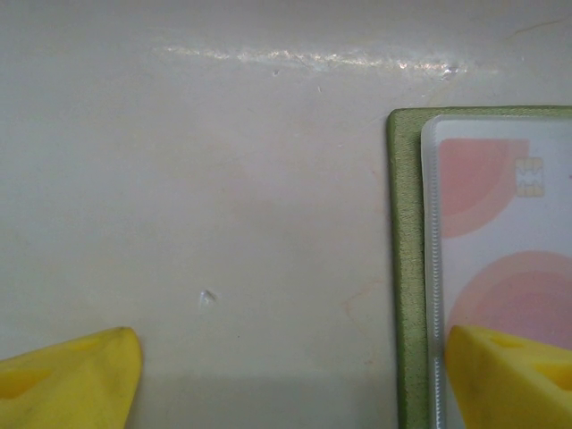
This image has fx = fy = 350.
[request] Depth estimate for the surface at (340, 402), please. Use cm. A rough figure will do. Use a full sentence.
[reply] The depth of the surface at (340, 402) is 10 centimeters.
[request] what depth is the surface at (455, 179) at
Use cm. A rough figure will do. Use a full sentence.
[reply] The camera is separated from the surface at (455, 179) by 11 centimeters.
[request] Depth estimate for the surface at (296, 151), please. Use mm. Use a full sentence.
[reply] The distance between the lens and the surface at (296, 151) is 105 millimeters.
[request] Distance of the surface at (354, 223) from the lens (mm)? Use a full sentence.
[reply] In this image, the depth of the surface at (354, 223) is roughly 104 millimeters.
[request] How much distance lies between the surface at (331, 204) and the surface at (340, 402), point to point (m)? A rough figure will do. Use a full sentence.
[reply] distance from the surface at (331, 204) to the surface at (340, 402) is roughly 0.06 meters
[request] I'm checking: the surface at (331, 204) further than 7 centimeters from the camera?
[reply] Yes
